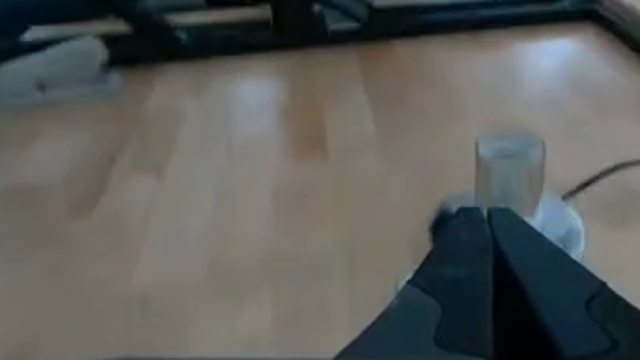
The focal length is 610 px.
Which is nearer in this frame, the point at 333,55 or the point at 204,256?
the point at 204,256

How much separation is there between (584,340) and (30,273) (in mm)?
423

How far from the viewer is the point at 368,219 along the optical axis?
425mm

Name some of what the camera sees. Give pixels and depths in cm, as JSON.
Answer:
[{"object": "socket", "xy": [510, 172], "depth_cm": 30.9}]

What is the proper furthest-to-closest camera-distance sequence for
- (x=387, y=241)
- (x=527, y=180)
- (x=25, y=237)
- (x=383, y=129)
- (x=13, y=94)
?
1. (x=13, y=94)
2. (x=383, y=129)
3. (x=25, y=237)
4. (x=387, y=241)
5. (x=527, y=180)

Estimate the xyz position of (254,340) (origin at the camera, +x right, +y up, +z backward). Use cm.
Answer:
(-3.4, -8.7, -35.0)

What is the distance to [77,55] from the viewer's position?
636 millimetres

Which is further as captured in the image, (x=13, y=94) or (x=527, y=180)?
(x=13, y=94)

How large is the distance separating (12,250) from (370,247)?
241 millimetres

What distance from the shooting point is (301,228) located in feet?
1.401

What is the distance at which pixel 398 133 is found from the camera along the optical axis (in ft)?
1.705

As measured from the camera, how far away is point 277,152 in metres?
0.519

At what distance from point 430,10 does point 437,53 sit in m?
0.099

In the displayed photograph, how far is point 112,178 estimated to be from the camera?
51.2 cm

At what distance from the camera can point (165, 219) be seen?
456 millimetres

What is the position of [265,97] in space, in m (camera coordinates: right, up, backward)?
(-0.051, 0.082, -0.611)

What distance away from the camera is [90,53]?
0.638m

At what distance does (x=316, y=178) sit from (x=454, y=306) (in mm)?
407
